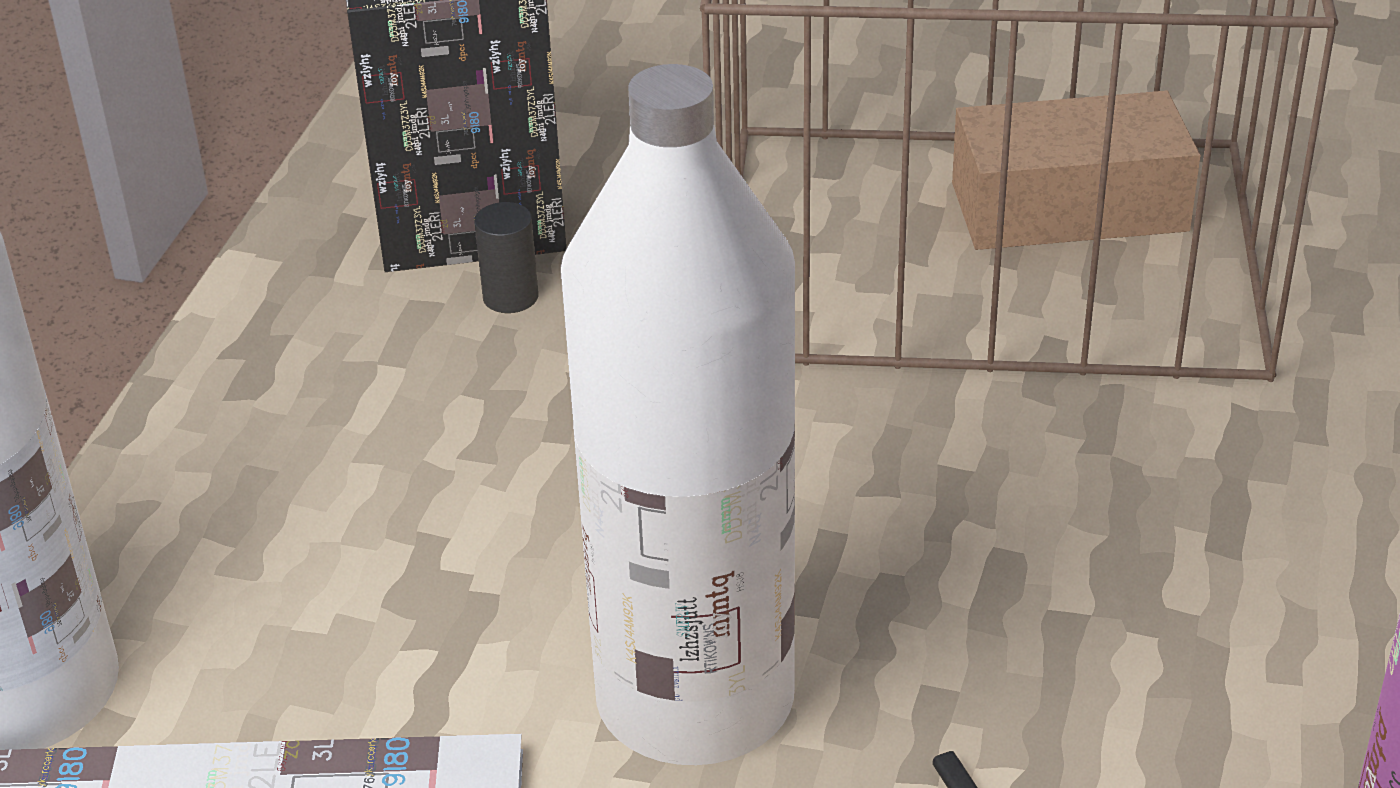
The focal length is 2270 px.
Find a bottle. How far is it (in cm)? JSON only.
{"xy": [684, 436], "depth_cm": 84.9}
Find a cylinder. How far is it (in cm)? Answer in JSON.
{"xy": [506, 257], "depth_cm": 119.0}
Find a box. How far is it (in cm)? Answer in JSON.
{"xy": [1072, 169], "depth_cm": 121.8}
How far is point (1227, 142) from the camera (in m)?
1.31
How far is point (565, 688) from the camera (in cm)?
100.3
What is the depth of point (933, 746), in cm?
97.2
